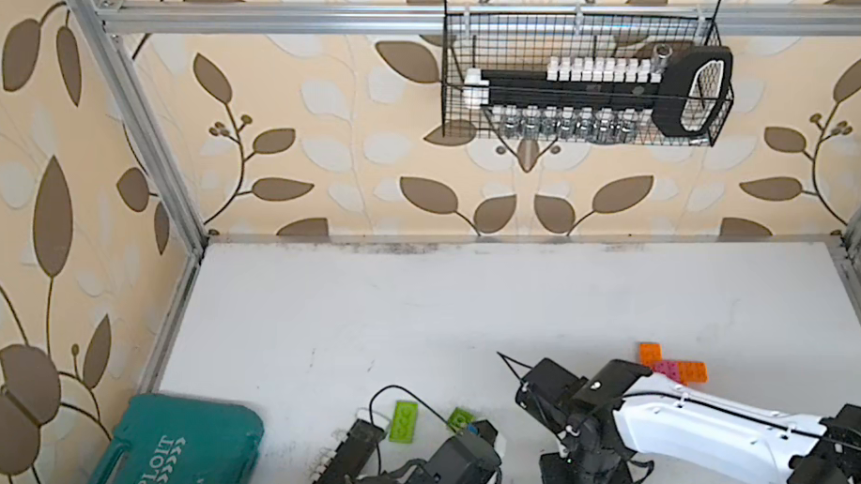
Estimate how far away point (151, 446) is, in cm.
92.1
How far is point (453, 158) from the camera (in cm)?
113.3
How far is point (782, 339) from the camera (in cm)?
109.8
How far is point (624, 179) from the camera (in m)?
1.17
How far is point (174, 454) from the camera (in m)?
0.91
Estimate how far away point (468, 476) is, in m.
0.69
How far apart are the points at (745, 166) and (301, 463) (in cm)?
83.8
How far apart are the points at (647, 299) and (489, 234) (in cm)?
30.9
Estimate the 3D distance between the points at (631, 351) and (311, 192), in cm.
60.2
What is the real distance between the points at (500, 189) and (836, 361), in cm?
59.8
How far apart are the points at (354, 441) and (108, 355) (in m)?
0.39
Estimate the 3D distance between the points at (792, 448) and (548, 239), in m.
0.78
